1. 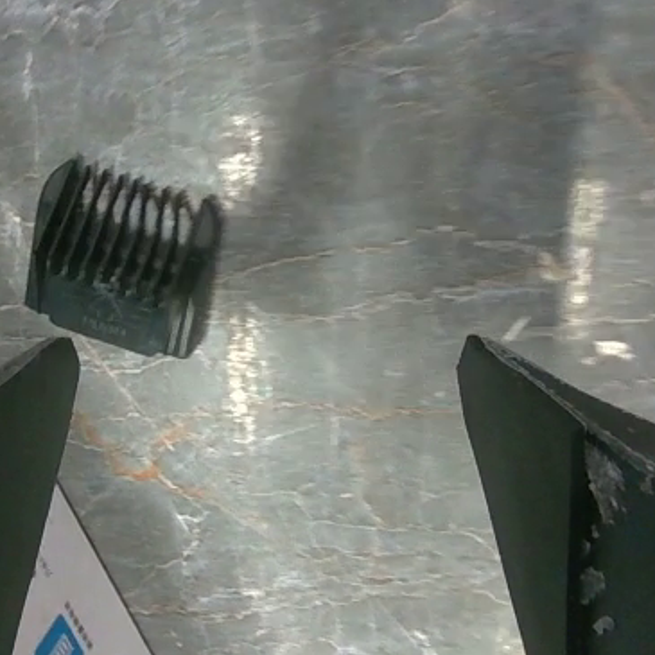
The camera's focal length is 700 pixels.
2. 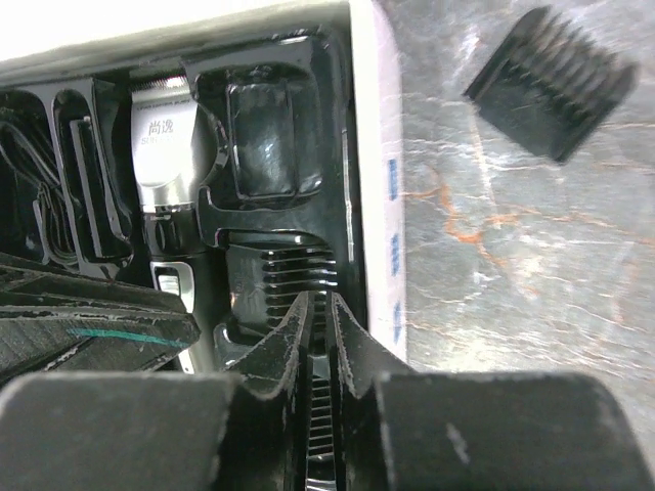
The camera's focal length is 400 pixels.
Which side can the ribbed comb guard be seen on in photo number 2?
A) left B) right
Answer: B)
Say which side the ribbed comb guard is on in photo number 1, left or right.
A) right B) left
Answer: B)
